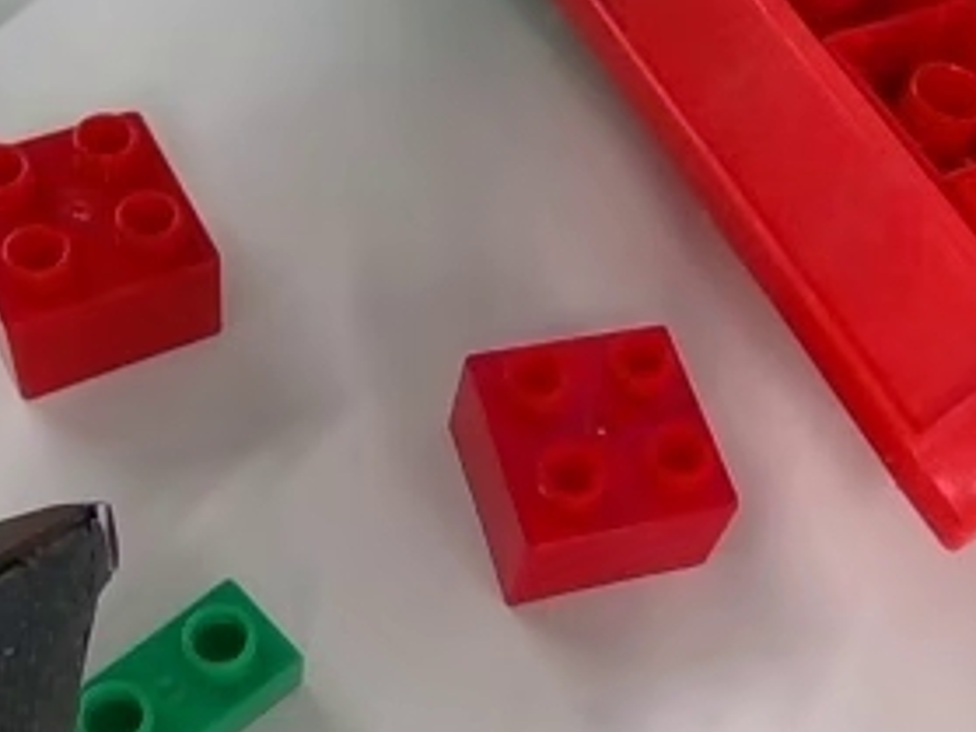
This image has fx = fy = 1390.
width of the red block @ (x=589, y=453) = 3.5 cm
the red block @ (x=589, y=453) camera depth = 19.4 cm
